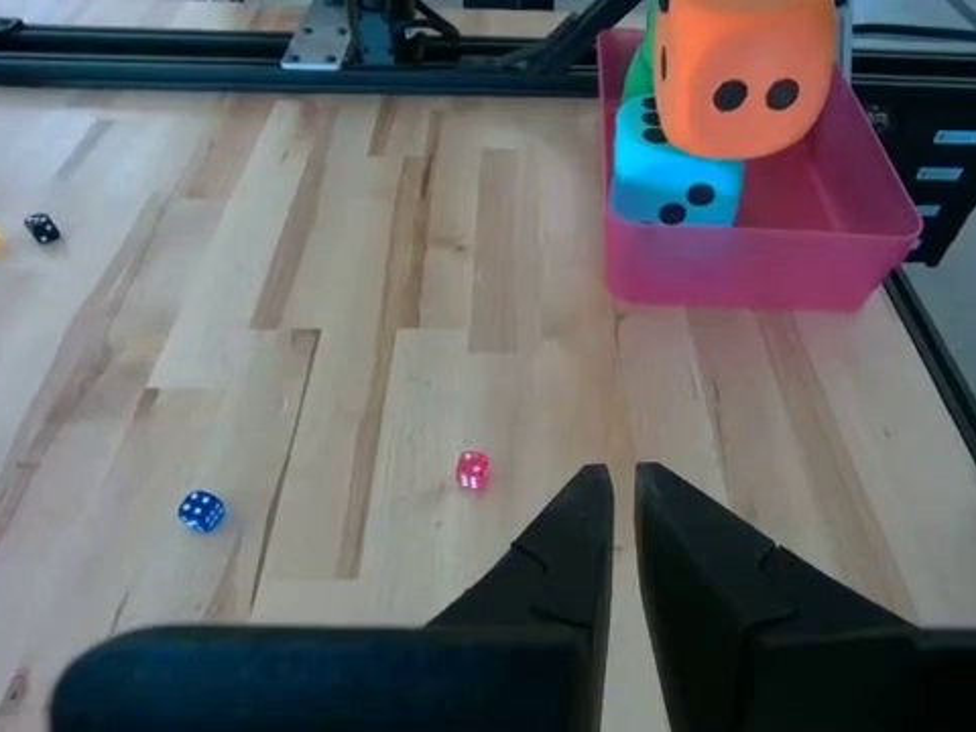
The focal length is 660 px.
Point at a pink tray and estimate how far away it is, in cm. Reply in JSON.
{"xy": [824, 234], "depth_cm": 36.9}
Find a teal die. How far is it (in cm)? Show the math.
Position in the image: (674, 190)
Edge pixels: (615, 157), (742, 167)
Apparent span = √((742 − 615)² + (167 − 157)²) = 127 px
Real span ≈ 7.6 cm
Depth = focal length × real span ÷ apparent span = 660 × 7.6 ÷ 127 = 39.5 cm
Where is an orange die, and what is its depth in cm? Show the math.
Position in the image: (747, 49)
Edge pixels: (655, 80), (830, 80)
Apparent span = 830 − 655 = 175 px
Real span ≈ 9.0 cm
Depth = focal length × real span ÷ apparent span = 660 × 9.0 ÷ 175 = 33.9 cm
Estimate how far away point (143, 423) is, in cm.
34.2
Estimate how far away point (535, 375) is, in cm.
37.8
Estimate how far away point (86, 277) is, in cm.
40.9
